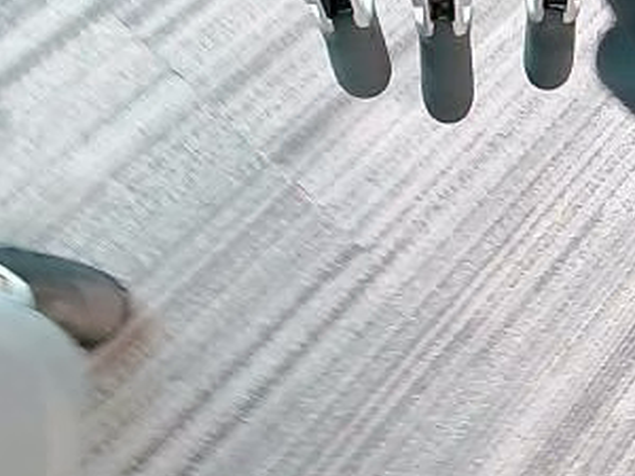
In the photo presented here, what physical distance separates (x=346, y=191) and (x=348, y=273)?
70 millimetres

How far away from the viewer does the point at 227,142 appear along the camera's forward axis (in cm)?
53.8

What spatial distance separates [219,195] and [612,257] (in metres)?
0.374

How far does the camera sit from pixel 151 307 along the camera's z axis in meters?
0.525

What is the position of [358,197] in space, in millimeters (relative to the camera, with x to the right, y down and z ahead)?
(36, -35, 551)

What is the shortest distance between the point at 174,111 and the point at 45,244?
13.1 cm

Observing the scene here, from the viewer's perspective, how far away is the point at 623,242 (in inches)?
23.56

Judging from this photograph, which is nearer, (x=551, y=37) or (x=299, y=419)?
(x=551, y=37)

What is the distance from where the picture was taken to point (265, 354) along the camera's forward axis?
536 millimetres

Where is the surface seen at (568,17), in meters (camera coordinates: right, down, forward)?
(0.056, -0.050, 0.135)

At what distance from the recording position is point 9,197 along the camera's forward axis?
1.696ft

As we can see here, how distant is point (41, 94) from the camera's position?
522 millimetres

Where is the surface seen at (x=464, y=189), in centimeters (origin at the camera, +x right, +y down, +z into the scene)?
(13.2, -4.4, 56.6)

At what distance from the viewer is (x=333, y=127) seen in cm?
55.0

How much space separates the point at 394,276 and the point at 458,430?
14.9 centimetres

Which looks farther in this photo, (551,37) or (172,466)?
(172,466)

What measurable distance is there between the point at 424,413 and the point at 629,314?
23.4 centimetres

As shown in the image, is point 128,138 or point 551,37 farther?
point 128,138

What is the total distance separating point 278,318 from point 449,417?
6.84 inches

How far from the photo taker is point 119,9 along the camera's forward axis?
20.91 inches

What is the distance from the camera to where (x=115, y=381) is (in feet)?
1.702
